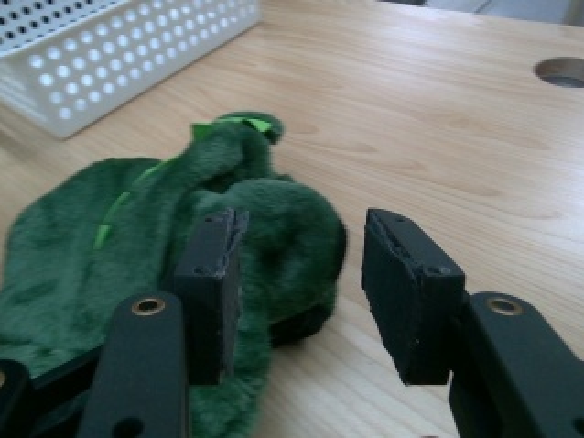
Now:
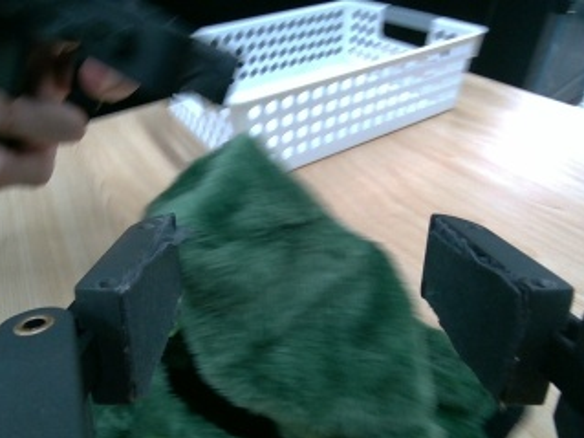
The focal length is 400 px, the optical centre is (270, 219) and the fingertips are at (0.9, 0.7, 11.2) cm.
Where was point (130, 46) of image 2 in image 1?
out of view
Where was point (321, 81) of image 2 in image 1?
[98, 17]
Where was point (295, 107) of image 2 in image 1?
[82, 48]
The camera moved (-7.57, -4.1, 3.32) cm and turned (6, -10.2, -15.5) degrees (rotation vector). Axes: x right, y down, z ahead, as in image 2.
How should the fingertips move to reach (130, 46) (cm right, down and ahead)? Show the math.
Same point in image 1: out of view, so can't triangulate
Estimated depth ≈ 12.8 cm
Right of the camera = (x − centre x) × depth ÷ focal length = (130 − 270) × 12.8 ÷ 400 = -4.5 cm
Down from the camera = (y − centre y) × depth ÷ focal length = (46 − 219) × 12.8 ÷ 400 = -5.5 cm
Offset = (right, down, depth) − fingertips = (-4.5, -5.5, 12.8) − (0.9, 0.7, 11.2) = (-5.4, -6.2, 1.6) cm
Between the fingers? no
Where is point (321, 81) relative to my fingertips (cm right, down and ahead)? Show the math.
Same point in image 1: (98, 17)
Lens distortion: small
With the camera's turn undone = (98, 17) rotated by (-6, 10.2, 15.5) degrees = (231, 49)
Disparity in x = 231 − 321 = -90 px
Pixels from centre = 231 − 270 = -39 px
Depth = (focal length × move right − pixels from centre × move ahead) ÷ disparity = (400 × (-7.57) − (-39) × 3.32) ÷ (-90) = (-3028 − (-129.48)) ÷ (-90) = -2898.52 ÷ (-90) = 32.2 cm
Right of the camera = (x − centre x) × depth ÷ focal length = (321 − 270) × 32.2 ÷ 400 = 4.1 cm
Down from the camera = (y − centre y) × depth ÷ focal length = (81 − 219) × 32.2 ÷ 400 = -11.1 cm
Offset = (right, down, depth) − fingertips = (4.1, -11.1, 32.2) − (0.9, 0.7, 11.2) = (3.2, -11.8, 21.0) cm
Between the fingers? no
